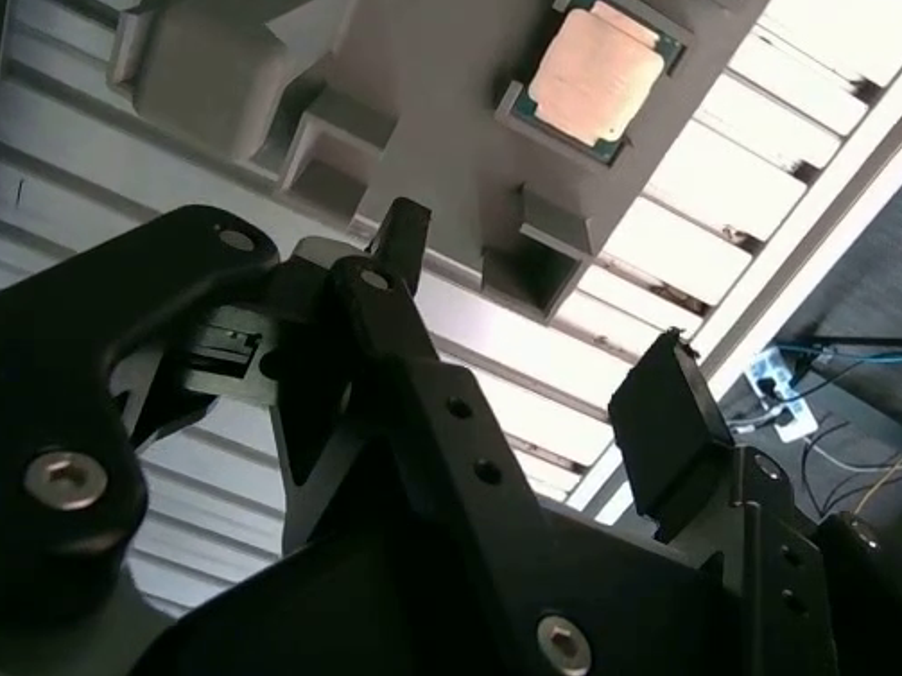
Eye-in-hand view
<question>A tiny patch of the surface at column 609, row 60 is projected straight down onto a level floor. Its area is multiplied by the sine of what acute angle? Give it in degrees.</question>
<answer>about 85 deg</answer>
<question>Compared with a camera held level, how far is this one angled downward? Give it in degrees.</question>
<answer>about 57 deg</answer>
